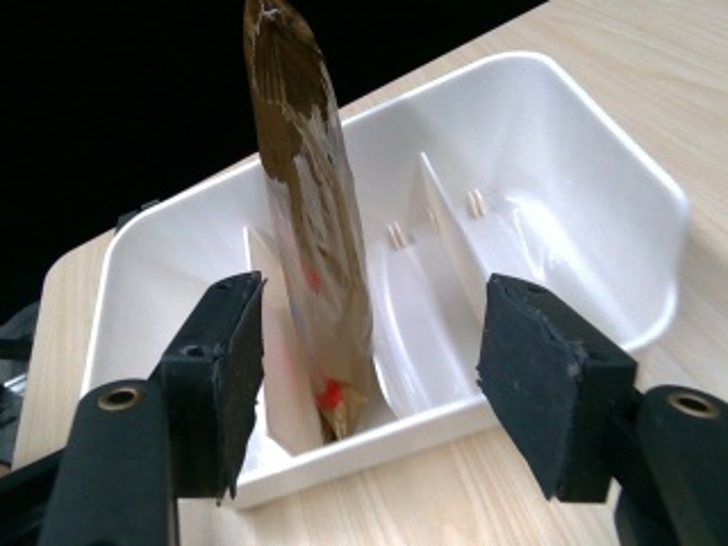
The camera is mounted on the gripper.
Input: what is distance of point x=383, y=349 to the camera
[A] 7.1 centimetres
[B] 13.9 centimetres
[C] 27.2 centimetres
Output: C
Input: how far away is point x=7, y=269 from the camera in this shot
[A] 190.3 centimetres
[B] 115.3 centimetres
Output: B
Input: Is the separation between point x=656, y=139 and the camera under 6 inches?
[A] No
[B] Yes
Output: A
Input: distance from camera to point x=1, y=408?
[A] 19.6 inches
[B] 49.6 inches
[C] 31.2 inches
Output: B
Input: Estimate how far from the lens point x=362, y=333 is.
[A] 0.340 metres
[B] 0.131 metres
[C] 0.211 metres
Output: C
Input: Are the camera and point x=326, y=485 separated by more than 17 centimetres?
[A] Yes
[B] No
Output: A
